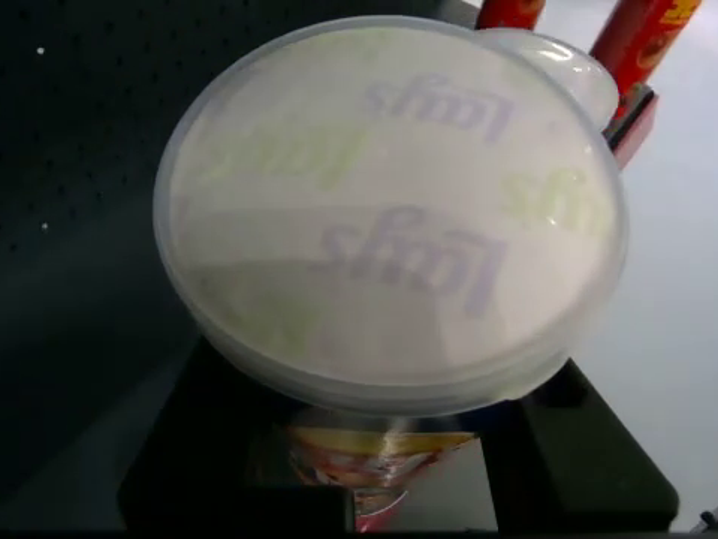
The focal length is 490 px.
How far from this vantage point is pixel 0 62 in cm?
28.2

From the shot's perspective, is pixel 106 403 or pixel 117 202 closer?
pixel 106 403

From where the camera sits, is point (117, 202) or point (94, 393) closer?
point (94, 393)

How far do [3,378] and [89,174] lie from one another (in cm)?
16.1

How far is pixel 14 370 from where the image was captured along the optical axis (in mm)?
305

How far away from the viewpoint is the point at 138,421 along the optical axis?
0.968 feet

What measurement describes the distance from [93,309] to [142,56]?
19.0cm

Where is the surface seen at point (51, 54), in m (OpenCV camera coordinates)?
(-0.197, -0.138, 0.303)

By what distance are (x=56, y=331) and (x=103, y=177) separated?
0.129 meters

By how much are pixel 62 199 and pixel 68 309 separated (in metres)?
0.087

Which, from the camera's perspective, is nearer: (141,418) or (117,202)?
(141,418)

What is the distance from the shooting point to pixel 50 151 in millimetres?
335

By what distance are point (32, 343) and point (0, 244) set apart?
81mm

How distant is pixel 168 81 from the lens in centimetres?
38.6

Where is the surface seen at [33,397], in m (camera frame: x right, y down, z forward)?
(-0.206, 0.081, 0.296)

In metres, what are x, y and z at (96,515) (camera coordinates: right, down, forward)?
(-0.147, 0.138, 0.262)

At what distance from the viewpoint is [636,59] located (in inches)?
19.23

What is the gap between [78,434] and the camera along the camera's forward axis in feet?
0.939

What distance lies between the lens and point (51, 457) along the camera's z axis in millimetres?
277

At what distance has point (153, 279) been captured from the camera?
14.10 inches

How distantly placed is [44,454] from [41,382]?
48mm
